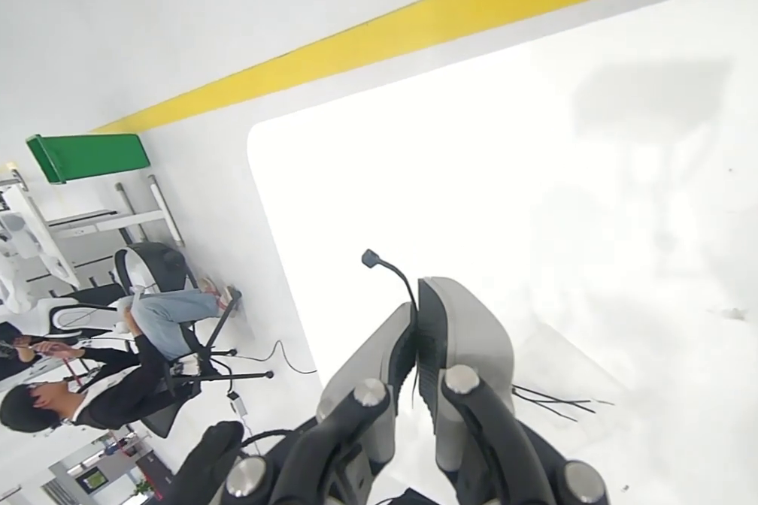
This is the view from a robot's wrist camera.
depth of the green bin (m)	1.83
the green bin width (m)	0.23
